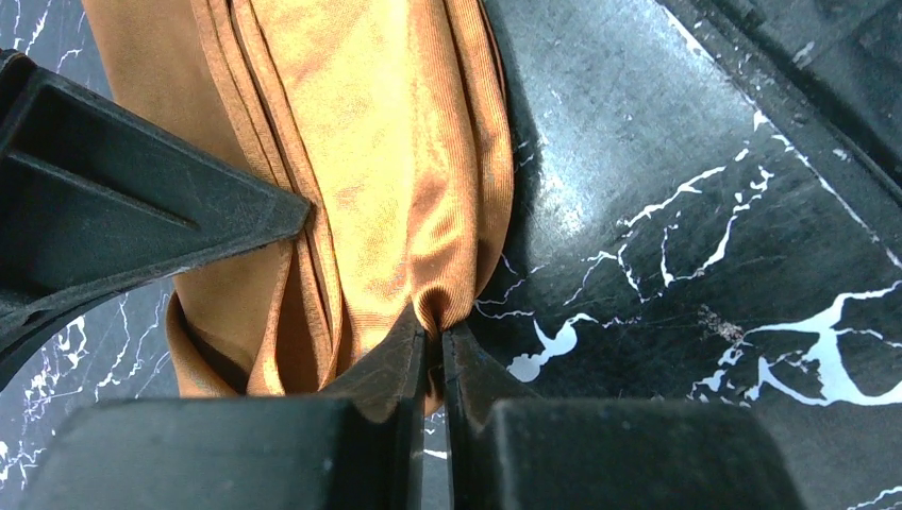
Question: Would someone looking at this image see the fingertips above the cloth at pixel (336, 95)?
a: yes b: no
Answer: b

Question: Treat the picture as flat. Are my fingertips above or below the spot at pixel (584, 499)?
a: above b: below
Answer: a

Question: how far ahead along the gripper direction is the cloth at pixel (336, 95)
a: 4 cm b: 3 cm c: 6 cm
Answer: c

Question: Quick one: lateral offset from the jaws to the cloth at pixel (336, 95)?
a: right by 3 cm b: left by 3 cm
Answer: b

